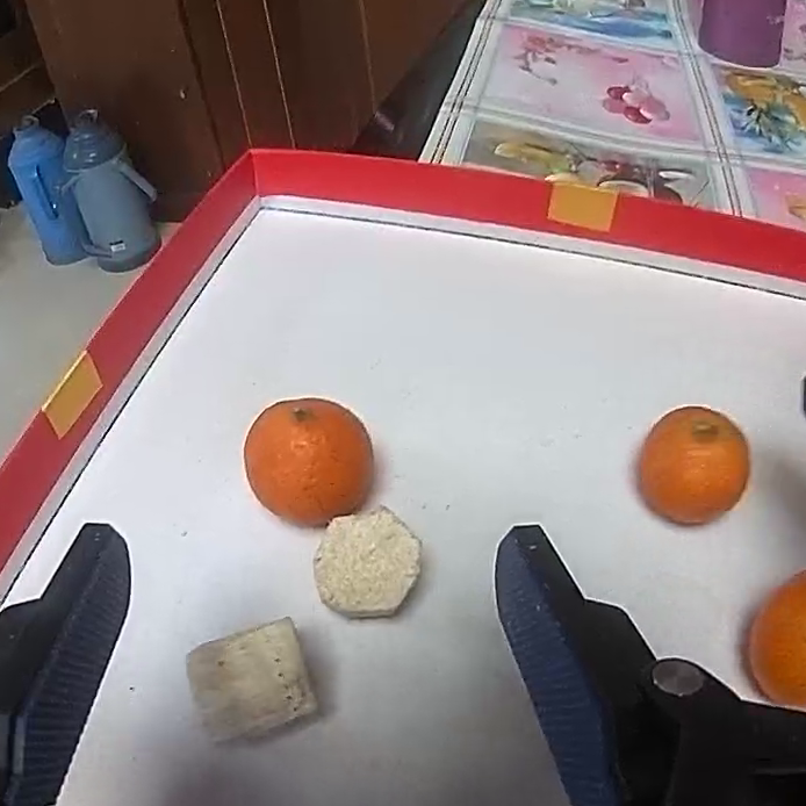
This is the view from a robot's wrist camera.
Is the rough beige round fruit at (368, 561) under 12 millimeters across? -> no
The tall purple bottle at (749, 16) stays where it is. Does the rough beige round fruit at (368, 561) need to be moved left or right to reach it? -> right
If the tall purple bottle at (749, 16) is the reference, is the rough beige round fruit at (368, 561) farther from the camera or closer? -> closer
